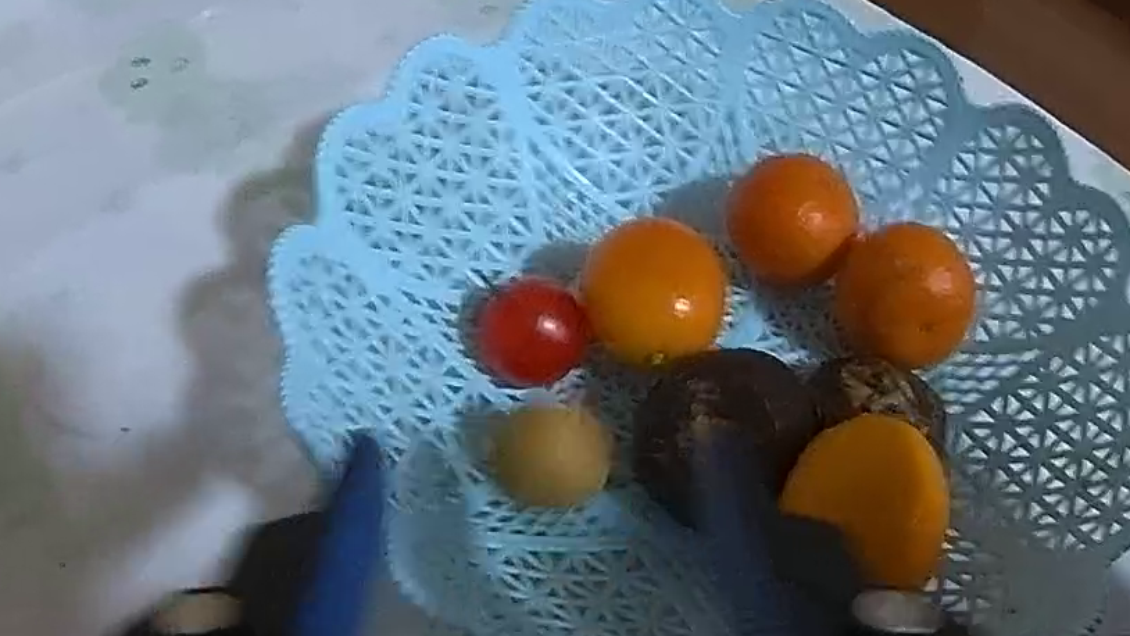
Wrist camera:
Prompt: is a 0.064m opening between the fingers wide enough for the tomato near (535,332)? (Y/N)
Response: Y

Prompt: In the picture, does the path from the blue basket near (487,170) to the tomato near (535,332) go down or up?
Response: down

